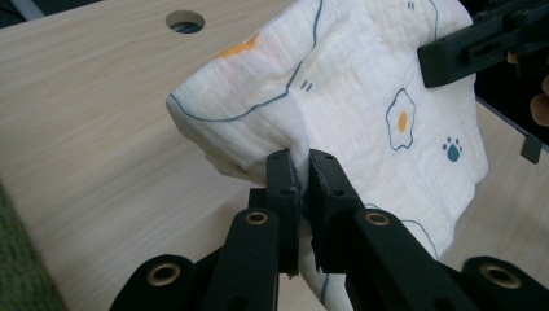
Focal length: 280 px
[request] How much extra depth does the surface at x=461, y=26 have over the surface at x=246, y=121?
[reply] With the surface at x=246, y=121 set to zero depth, the surface at x=461, y=26 sits at 5.6 centimetres.
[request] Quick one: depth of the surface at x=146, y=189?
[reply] Along the camera's viewing axis, the surface at x=146, y=189 is 24.9 centimetres out.
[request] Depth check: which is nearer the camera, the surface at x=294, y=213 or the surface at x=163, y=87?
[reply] From the camera's viewpoint, the closer of the surface at x=294, y=213 and the surface at x=163, y=87 is the surface at x=294, y=213.
